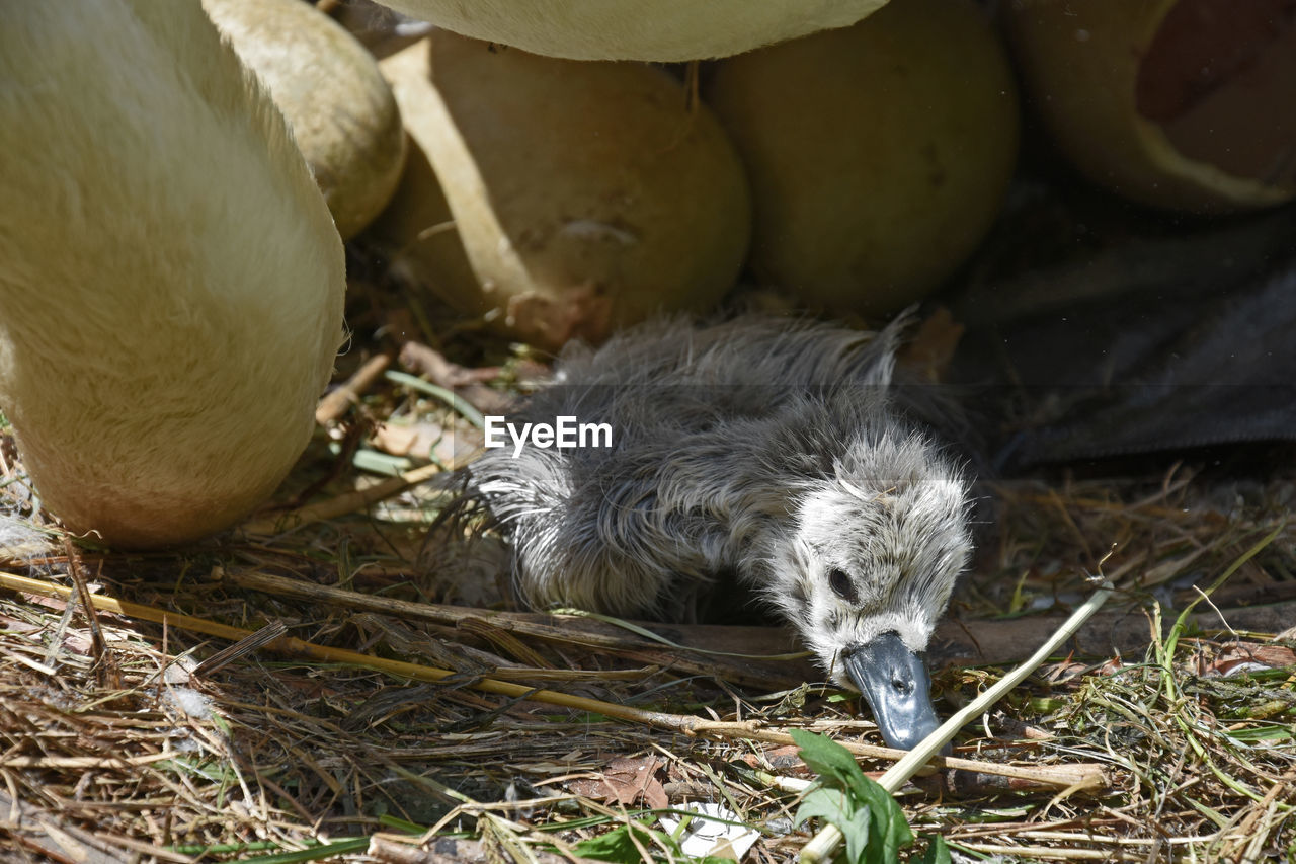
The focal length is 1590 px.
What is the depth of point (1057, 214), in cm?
50.0
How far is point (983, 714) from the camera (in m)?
0.391
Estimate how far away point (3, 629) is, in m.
0.382
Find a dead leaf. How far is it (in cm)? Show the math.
Location: (626, 782)
Edges: (569, 785), (660, 781)
Span in pixels = √((660 − 569)² + (785 − 781)²) = 91 px
Actual span ≈ 2.1 cm
Distance = focal length × actual span ÷ span in pixels = 1590 × 2.1 ÷ 91 = 36.7 cm
